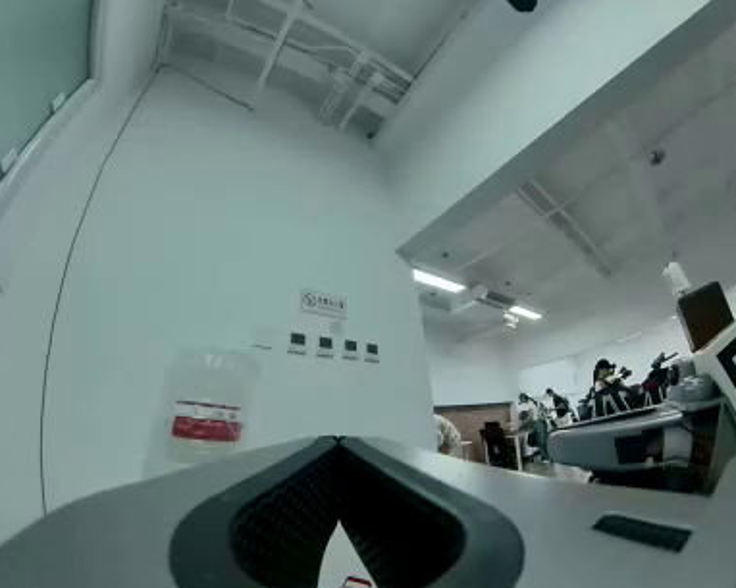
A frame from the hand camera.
In this image, which is closer: the surface at (268, 220) or the surface at (538, 417)?
Answer:
the surface at (268, 220)
how far the surface at (382, 68) from the surface at (87, 347)
Answer:
about 2.44 m
How much distance separates the camera from the surface at (222, 265)?
Answer:
about 1.16 m
How much larger is the depth of the surface at (609, 272) than that of the surface at (87, 347)?
Answer:
about 4.63 m
